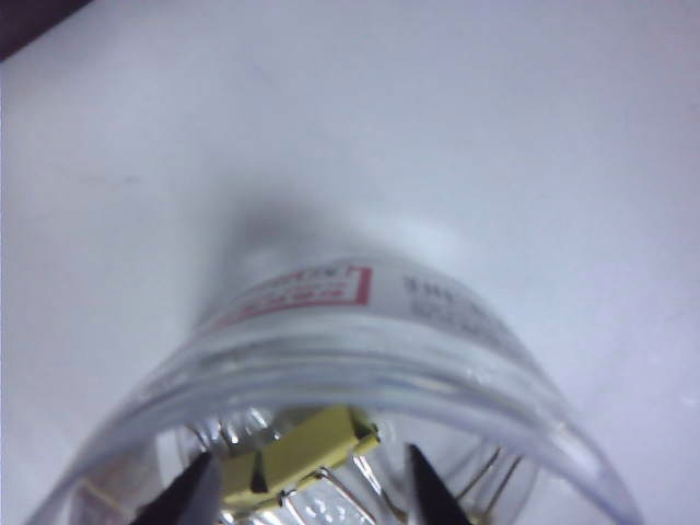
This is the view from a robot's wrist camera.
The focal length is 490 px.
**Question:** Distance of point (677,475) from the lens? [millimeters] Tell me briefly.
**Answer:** Point (677,475) sits 130 millimeters from the camera.

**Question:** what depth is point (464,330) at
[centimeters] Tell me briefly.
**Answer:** From the viewpoint of this photo, point (464,330) is 12.2 centimeters away.

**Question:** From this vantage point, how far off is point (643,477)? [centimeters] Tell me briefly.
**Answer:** The z-distance from the camera to point (643,477) is 13.1 centimeters.

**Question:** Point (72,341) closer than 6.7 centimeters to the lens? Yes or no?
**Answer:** No.

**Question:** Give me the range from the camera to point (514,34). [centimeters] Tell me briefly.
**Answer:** Point (514,34) sits 10.8 centimeters from the camera.

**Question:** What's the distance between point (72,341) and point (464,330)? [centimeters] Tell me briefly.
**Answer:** The straight-line distance between point (72,341) and point (464,330) is 10.1 centimeters.

